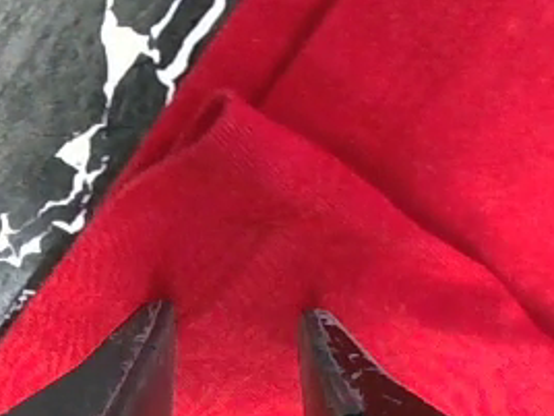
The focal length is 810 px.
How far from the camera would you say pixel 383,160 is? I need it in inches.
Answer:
5.9 inches
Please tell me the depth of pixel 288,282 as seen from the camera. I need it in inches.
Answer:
6.0 inches
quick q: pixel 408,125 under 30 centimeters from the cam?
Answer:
yes
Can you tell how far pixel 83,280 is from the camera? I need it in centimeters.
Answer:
14.9 centimeters
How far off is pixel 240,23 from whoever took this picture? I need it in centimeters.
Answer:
13.8 centimeters
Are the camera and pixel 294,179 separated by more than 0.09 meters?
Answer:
yes
